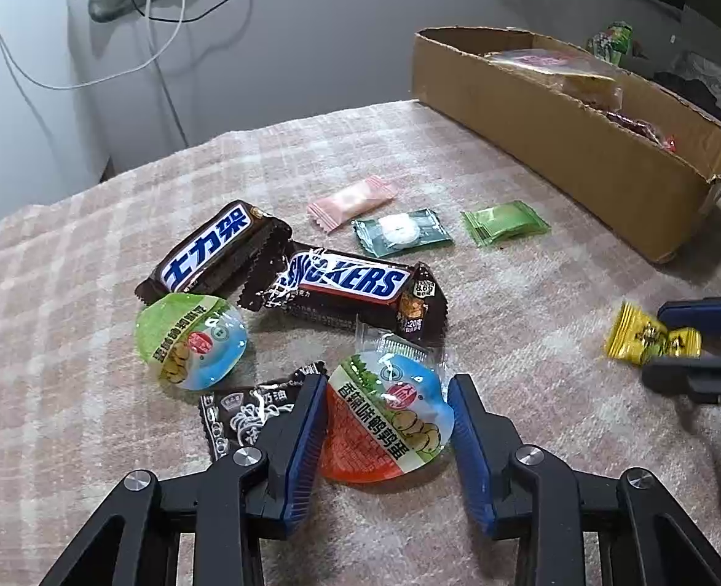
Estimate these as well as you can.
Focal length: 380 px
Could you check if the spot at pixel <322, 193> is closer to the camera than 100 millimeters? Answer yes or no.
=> no
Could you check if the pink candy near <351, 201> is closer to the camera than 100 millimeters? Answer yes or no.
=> no
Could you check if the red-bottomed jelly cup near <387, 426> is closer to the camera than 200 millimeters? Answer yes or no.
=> yes
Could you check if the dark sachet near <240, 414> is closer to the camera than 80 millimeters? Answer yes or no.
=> no
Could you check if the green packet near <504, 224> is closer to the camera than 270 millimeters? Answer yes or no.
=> yes
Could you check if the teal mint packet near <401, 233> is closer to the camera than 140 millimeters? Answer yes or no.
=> no
